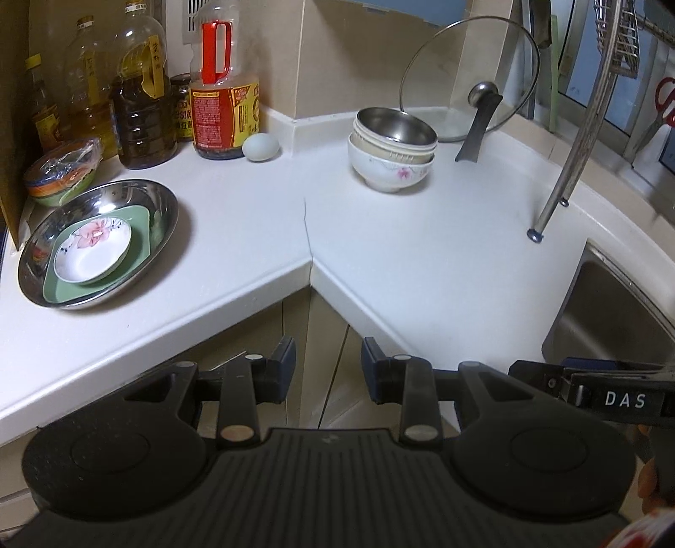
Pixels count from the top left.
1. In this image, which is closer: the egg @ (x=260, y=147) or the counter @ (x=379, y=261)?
the counter
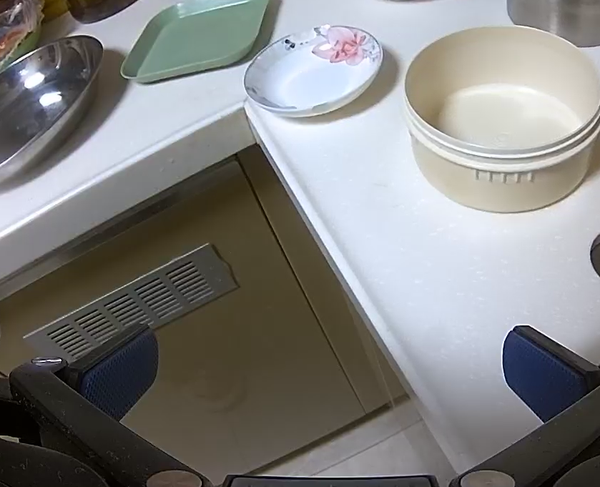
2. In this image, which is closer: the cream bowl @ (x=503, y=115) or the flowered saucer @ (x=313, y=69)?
the cream bowl
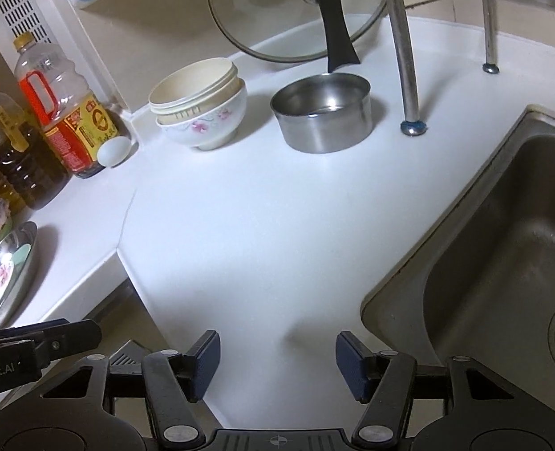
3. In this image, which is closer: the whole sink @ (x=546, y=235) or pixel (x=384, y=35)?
the whole sink @ (x=546, y=235)
